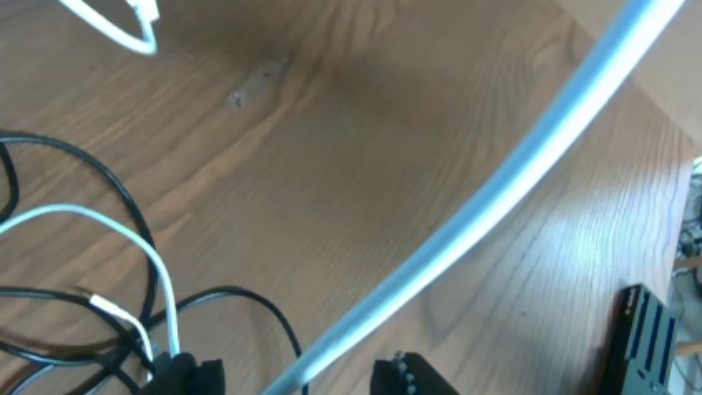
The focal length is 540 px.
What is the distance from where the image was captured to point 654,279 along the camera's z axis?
0.658 metres

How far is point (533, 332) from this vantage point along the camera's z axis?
1.716ft

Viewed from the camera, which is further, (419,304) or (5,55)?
(419,304)

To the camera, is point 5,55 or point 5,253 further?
point 5,55

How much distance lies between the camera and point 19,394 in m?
0.289

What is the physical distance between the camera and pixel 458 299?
0.490 meters

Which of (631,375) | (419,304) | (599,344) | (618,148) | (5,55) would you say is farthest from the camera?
(618,148)

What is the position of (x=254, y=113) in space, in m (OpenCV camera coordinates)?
(-0.083, -0.071, 0.452)

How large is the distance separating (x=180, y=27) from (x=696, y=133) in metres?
0.766

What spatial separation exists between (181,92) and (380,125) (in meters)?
0.194

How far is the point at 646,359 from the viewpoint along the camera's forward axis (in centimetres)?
55.7

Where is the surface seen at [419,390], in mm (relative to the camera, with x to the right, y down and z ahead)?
(10, 28, 81)

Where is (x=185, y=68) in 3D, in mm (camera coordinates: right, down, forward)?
(-137, -106, 433)

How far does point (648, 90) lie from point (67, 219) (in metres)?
0.815

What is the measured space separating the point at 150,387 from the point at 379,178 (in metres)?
0.427

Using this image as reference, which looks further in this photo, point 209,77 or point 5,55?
point 209,77

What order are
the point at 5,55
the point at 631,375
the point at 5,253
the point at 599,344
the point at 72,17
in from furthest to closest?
the point at 599,344 → the point at 631,375 → the point at 72,17 → the point at 5,55 → the point at 5,253

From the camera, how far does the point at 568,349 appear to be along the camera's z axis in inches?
21.18

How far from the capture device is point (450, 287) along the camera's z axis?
0.490 meters

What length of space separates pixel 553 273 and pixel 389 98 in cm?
24.4

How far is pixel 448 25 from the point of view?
2.127 ft

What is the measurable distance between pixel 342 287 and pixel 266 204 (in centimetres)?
9.0

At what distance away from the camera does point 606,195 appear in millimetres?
678
